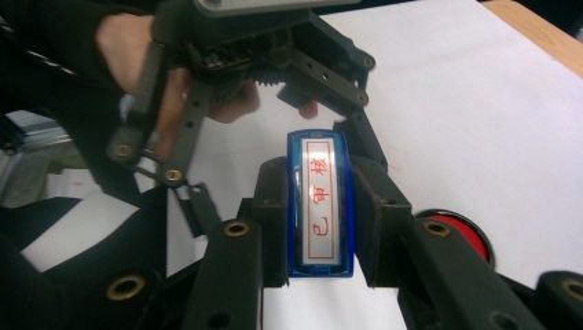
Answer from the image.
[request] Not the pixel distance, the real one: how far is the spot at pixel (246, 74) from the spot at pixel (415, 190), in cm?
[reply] 20.4 centimetres
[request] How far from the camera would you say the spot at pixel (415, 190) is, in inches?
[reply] 11.0 inches
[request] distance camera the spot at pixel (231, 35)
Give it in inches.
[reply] 4.3 inches
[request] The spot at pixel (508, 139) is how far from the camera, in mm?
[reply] 313 millimetres
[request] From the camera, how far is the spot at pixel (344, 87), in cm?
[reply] 16.5 centimetres
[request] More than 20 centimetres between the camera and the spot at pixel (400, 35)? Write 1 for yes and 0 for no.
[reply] 1
